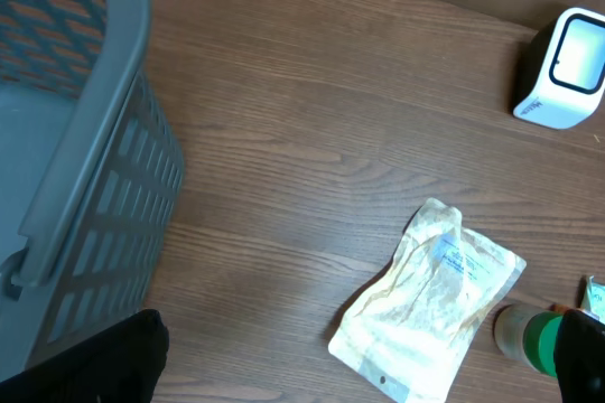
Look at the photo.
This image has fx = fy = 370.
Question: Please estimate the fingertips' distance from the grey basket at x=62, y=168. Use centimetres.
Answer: Around 14.2 centimeters

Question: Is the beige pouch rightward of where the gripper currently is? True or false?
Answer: True

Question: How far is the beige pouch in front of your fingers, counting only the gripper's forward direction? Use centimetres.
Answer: Around 25.9 centimeters

